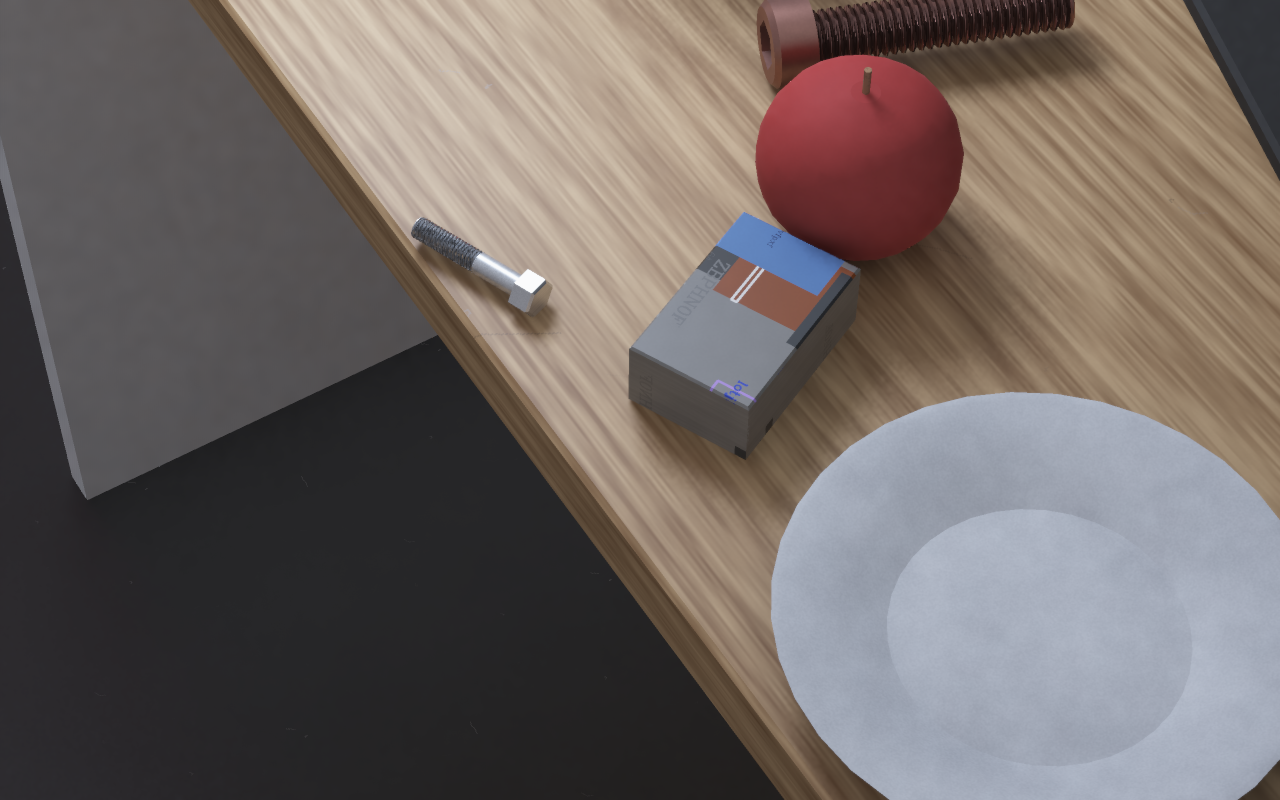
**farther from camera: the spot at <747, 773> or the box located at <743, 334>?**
spot at <747, 773>

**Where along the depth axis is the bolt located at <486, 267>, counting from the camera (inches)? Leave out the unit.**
38.4

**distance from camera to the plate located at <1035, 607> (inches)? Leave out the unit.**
35.5

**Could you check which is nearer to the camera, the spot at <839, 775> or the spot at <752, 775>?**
spot at <839, 775>

